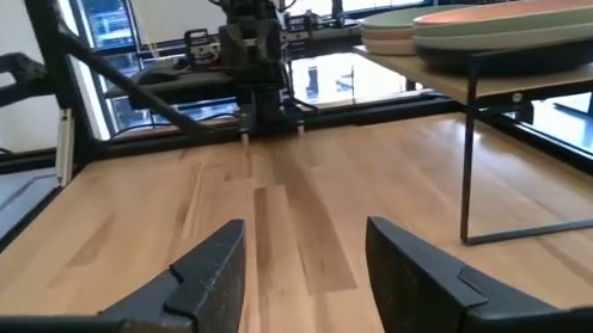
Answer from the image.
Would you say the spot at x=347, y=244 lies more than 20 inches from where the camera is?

no

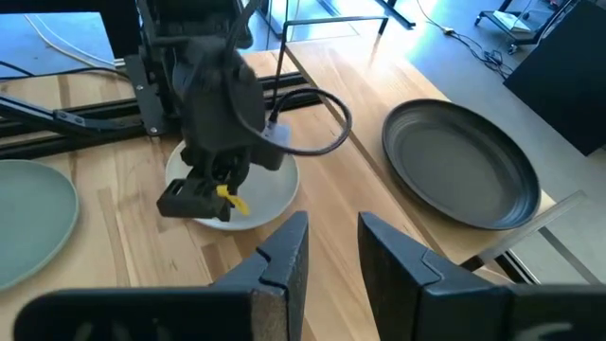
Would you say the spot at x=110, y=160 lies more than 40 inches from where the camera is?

no

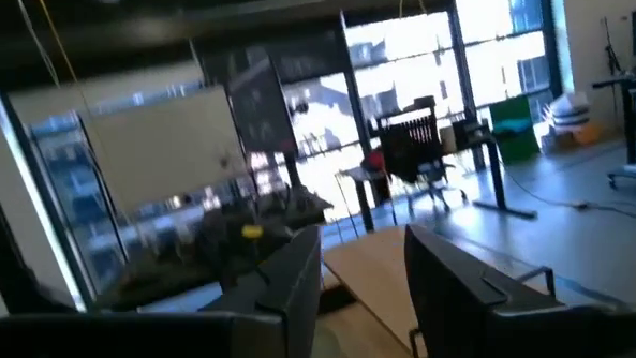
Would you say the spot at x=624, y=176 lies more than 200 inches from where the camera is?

no

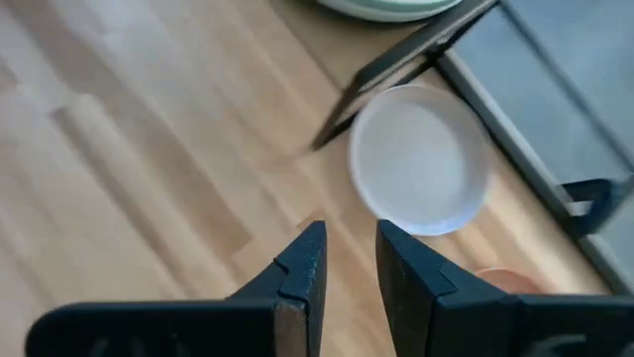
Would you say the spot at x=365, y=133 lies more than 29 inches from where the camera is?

no

